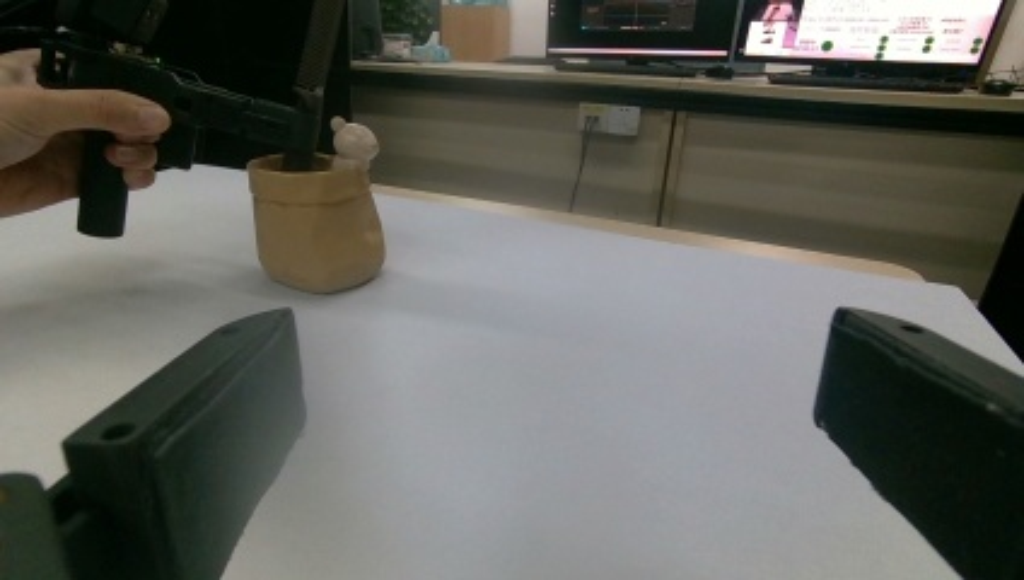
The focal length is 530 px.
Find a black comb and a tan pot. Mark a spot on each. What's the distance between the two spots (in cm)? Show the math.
Black comb: pixel (310, 90), depth ≈ 32.7 cm
Tan pot: pixel (315, 209), depth ≈ 31.7 cm
Difference across the image ≈ 7.6 cm
Depth difference = 32.7 - 31.7 = 1.0 cm
Distance = √(difference across the image² + depth difference²) = √(7.6² + 1.0²) = 7.7 cm
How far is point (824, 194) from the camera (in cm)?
133.1
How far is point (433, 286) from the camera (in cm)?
35.2
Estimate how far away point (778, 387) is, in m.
0.258
